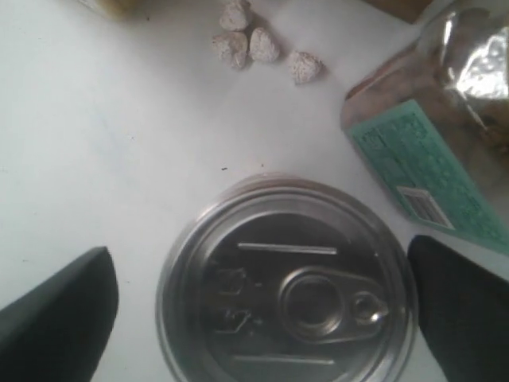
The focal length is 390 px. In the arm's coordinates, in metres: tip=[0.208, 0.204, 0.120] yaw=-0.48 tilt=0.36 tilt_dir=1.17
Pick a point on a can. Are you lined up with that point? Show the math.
Can: at (287, 294)
Where the gripper would land: (251, 277)
Gap right in the image ≈ 0.009 m
Gap up in the image ≈ -0.001 m
Image right, in the arm's axes = (cos(yaw), sin(yaw)) = (cos(-0.48), sin(-0.48)) = (0.887, -0.462)
Image up, in the arm's axes = (-sin(yaw), cos(yaw)) = (0.462, 0.887)
Move = gap right × image right + gap up × image up = 0.009 × (0.887, -0.462) + (-0.001) × (0.462, 0.887) = (0.008, -0.005) m
New position = tip + move = (0.208, 0.204) + (0.008, -0.005) = (0.216, 0.199) m
Distance to move = √(0.008² + (-0.005)²) = 0.009 m
Lined up (within 0.02 m)? 0.009 < 0.02, so yes
